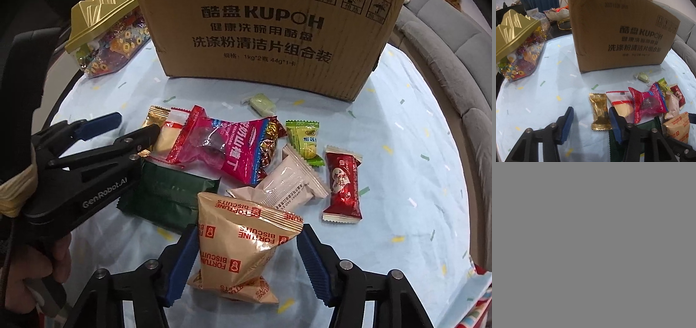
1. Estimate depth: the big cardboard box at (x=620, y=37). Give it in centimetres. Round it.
12 cm
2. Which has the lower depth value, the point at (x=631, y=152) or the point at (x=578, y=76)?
The point at (x=631, y=152)
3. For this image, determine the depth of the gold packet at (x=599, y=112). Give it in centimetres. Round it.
12 cm
